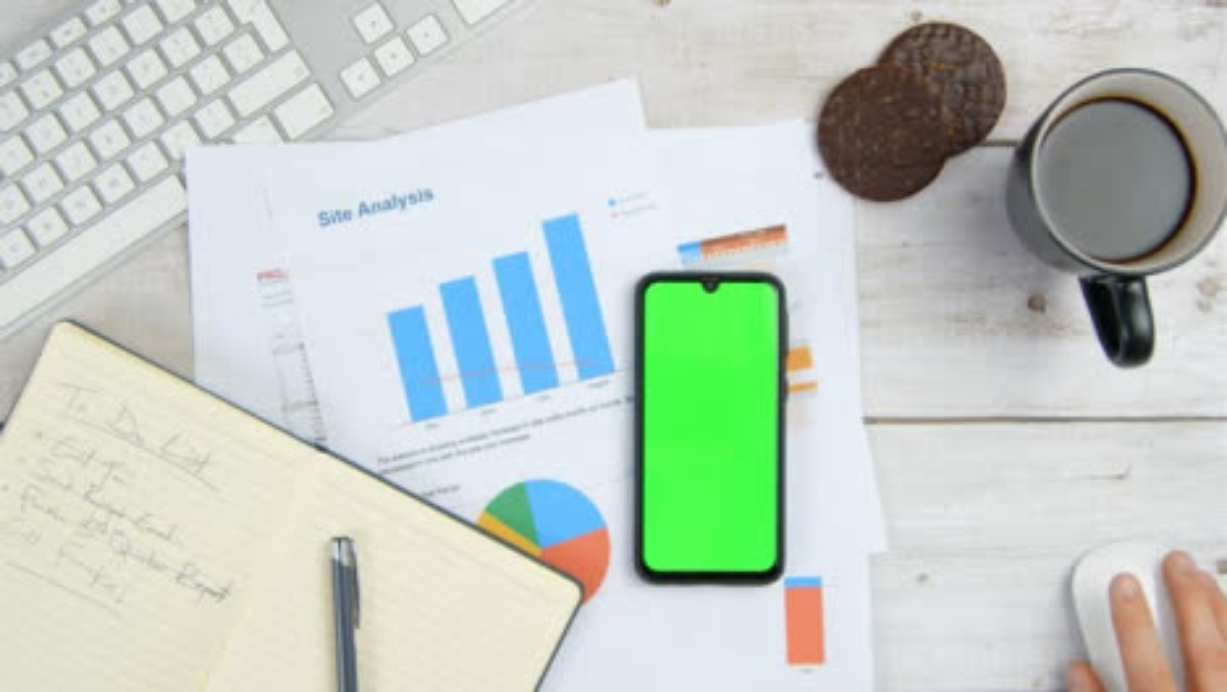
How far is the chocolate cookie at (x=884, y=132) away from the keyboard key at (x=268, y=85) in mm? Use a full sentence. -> Measured in 3D, the distance from the chocolate cookie at (x=884, y=132) to the keyboard key at (x=268, y=85) is 310 millimetres.
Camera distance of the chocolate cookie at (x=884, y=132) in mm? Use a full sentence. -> The distance from the camera to the chocolate cookie at (x=884, y=132) is 826 millimetres.
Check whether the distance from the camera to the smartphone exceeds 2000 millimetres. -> No
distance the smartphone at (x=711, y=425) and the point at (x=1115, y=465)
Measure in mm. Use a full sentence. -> The distance from the smartphone at (x=711, y=425) to the point at (x=1115, y=465) is 208 millimetres.
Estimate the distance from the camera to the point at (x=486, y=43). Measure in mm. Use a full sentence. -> The point at (x=486, y=43) has a depth from the camera of 833 millimetres.
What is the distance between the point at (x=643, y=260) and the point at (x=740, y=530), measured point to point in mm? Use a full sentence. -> The direct distance between the point at (x=643, y=260) and the point at (x=740, y=530) works out to 144 millimetres.
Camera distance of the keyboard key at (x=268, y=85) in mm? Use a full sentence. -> The camera sees the keyboard key at (x=268, y=85) at a depth of 825 millimetres.
